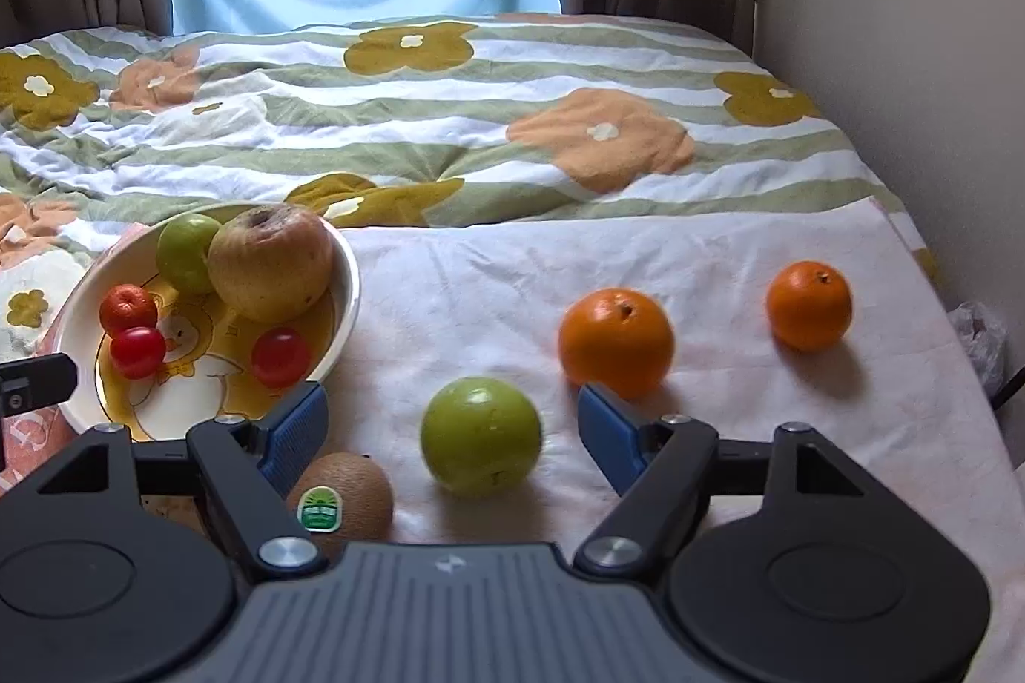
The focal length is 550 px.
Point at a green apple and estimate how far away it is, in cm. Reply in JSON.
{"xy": [480, 429], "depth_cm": 22.0}
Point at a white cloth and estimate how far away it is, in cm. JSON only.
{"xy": [476, 298], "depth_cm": 33.1}
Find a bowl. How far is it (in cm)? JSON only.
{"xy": [204, 379], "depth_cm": 28.9}
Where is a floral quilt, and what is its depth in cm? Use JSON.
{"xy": [68, 138], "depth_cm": 89.9}
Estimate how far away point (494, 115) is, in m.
0.869
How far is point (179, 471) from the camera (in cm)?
7.9
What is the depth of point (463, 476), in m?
0.219
